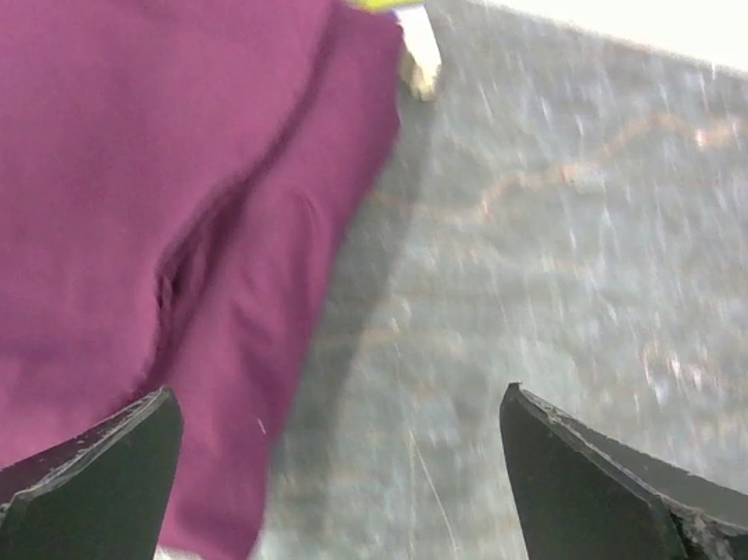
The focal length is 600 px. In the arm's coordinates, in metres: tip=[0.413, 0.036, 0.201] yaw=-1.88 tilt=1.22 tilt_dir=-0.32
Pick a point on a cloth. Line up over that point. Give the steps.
Cloth: pixel (68, 173)
Where the gripper would land: (339, 476)
Error right in the picture ≈ -0.147 m
Error up in the picture ≈ 0.156 m
Picture right, in the arm's axes = (cos(yaw), sin(yaw)) = (cos(-1.88), sin(-1.88)) = (-0.304, -0.953)
Picture up, in the arm's axes = (-sin(yaw), cos(yaw)) = (0.953, -0.304)
Move = error right × picture right + error up × picture up = -0.147 × (-0.304, -0.953) + 0.156 × (0.953, -0.304) = (0.193, 0.093) m
New position = tip + move = (0.413, 0.036) + (0.193, 0.093) = (0.606, 0.129) m
Distance to move = √(0.193² + 0.093²) = 0.214 m
Lined up already (within 0.02 m)? 0.214 ≥ 0.02, so no
